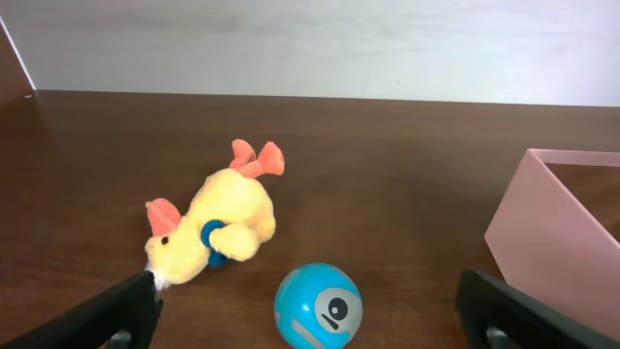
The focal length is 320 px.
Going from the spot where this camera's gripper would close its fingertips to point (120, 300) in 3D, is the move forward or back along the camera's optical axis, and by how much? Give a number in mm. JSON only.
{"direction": "back", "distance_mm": 18}

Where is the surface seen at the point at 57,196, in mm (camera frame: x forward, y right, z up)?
(352, -287, -24)

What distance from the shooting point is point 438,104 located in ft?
1.911

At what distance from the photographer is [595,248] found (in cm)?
18.3

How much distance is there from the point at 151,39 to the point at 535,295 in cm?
64.8

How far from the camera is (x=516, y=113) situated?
1.824ft

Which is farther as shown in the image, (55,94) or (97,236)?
(55,94)

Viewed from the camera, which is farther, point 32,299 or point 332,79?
point 332,79

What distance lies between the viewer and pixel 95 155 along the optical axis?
0.421 metres

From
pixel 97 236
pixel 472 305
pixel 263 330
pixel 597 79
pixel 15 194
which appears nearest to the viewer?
pixel 472 305

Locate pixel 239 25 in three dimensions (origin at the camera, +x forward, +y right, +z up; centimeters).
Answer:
(53.8, -12.3, 25.7)

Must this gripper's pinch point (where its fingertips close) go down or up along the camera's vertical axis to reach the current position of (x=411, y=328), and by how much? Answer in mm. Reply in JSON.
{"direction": "down", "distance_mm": 81}

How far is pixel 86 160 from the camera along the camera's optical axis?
0.412 m

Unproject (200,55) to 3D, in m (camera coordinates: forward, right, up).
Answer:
(0.569, -0.202, 0.217)

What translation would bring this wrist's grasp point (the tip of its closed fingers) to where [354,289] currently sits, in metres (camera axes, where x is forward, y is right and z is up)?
(0.109, 0.029, -0.040)

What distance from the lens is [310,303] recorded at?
7.41 inches

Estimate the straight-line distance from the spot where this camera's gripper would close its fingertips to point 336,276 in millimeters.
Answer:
114

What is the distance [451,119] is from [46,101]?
0.723 meters

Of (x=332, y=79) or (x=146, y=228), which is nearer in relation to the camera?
(x=146, y=228)

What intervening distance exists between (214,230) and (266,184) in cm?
13.6

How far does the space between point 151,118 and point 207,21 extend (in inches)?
7.54

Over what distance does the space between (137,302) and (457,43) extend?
0.600 meters

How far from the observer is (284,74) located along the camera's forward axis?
581mm

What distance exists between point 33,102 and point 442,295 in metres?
0.719

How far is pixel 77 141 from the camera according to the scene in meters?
0.452

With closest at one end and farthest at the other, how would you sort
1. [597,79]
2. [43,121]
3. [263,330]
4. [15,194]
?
[263,330], [15,194], [43,121], [597,79]

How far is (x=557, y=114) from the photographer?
1.820 feet
